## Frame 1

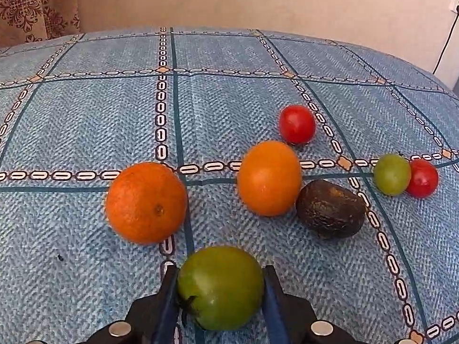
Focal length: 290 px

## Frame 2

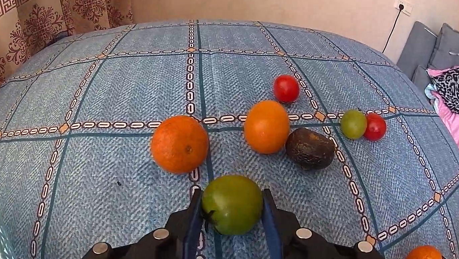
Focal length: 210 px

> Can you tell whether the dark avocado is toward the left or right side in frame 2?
right
